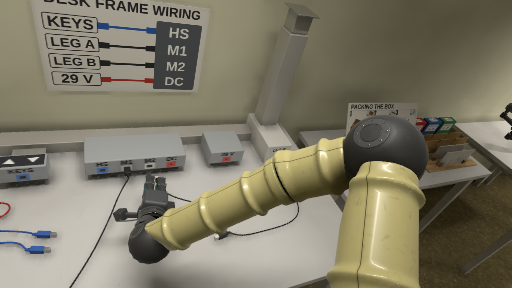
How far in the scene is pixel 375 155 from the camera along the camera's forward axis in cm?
39.8

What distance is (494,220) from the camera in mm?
2554

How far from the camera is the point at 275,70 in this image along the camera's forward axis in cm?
103.8

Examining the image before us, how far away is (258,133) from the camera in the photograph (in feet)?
3.763

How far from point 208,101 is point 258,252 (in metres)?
0.597

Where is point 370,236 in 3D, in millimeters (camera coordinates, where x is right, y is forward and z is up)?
(128, 344, -103)

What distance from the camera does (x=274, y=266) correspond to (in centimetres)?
82.9

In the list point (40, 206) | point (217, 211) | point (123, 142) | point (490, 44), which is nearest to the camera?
point (217, 211)

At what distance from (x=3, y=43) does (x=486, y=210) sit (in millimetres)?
3309

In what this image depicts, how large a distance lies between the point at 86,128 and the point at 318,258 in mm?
871

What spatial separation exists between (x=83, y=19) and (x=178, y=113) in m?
0.433

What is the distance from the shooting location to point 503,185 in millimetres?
3016

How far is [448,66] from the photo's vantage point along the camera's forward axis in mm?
1601

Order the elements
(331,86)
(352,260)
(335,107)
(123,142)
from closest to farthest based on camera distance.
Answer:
1. (352,260)
2. (123,142)
3. (331,86)
4. (335,107)

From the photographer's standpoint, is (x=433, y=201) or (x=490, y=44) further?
(x=433, y=201)

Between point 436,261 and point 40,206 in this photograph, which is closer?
point 40,206

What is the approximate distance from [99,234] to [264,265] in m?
0.430

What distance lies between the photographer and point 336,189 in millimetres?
464

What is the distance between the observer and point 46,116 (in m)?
0.979

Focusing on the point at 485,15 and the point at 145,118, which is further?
the point at 485,15

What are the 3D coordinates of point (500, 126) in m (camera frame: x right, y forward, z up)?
(1.722, 2.168, 0.123)

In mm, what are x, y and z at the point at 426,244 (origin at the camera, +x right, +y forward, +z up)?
(1190, 2149, -702)

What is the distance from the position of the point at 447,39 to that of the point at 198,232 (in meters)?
1.501
